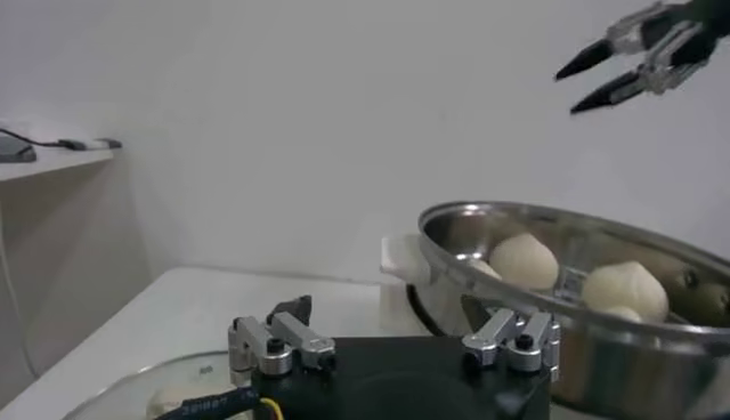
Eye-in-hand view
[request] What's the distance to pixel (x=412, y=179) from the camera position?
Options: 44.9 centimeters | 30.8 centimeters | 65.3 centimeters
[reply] 65.3 centimeters
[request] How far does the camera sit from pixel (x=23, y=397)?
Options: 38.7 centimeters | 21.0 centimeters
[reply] 38.7 centimeters
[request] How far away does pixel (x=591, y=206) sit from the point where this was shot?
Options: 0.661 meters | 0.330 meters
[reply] 0.661 meters
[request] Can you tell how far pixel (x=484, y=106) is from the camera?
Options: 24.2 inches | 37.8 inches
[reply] 24.2 inches
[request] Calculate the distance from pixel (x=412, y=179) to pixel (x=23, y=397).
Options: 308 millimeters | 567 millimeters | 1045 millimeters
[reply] 567 millimeters
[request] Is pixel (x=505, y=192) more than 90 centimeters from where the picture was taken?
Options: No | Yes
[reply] No
